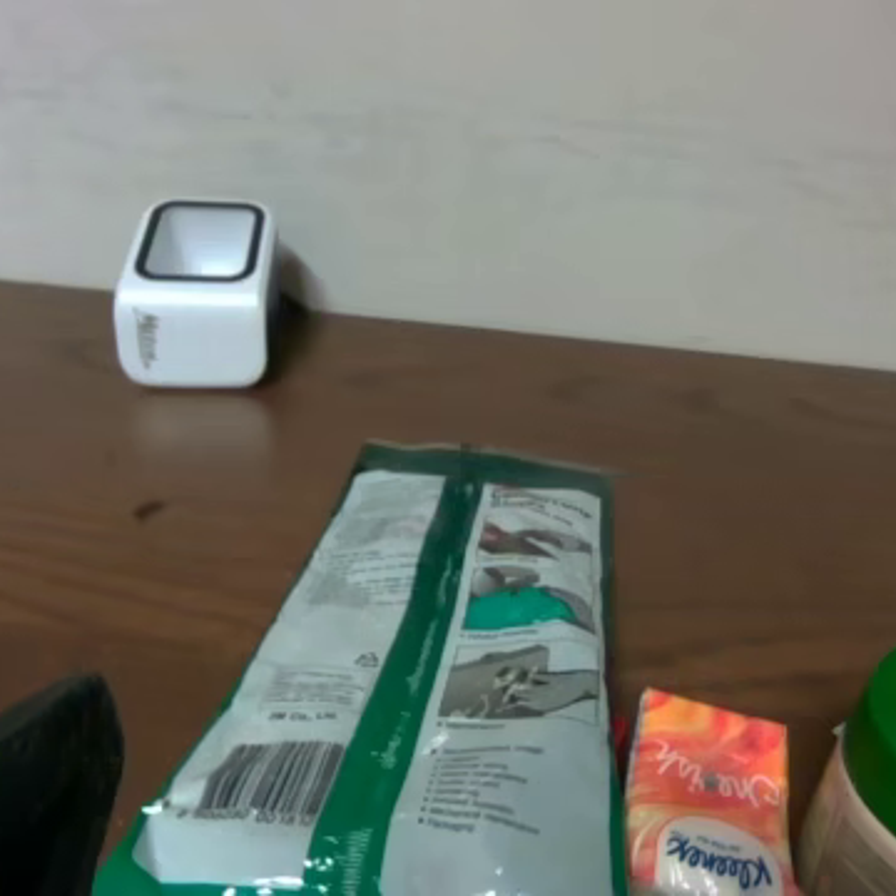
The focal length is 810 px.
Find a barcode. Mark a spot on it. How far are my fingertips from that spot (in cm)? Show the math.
Where the fingertips would meet: pixel (511, 741), depth ≈ 9.5 cm
Barcode: pixel (267, 785), depth ≈ 23.1 cm
Ahead = object depth - fingertip depth = 23.1 - 9.5 = 13.6 cm
Right of the fingertips ≈ -7.0 cm
Down from the fingertips ≈ 6.3 cm
Distance = √(ahead² + right² + down²) = √(13.6² + (-7.0)² + 6.3²) = 16.5 cm
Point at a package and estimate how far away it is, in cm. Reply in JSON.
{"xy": [396, 772], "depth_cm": 23.5}
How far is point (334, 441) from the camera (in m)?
0.465
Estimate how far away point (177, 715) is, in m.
0.295
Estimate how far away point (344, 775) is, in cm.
23.5
